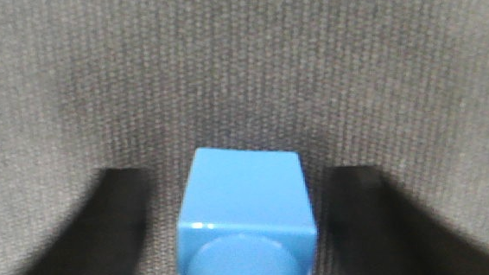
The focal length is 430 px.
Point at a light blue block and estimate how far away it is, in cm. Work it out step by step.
Position in the image: (248, 228)
Edge pixels: (178, 225), (315, 229)
Span in the image = sqrt((315 - 178)**2 + (229 - 225)**2) = 137 px
Physical span ~ 2.7 cm
Depth = focal length * physical span / span in the image = 430 * 2.7 / 137 = 8.5 cm
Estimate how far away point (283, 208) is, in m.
0.09
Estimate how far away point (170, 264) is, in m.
0.14
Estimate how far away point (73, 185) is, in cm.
13.1
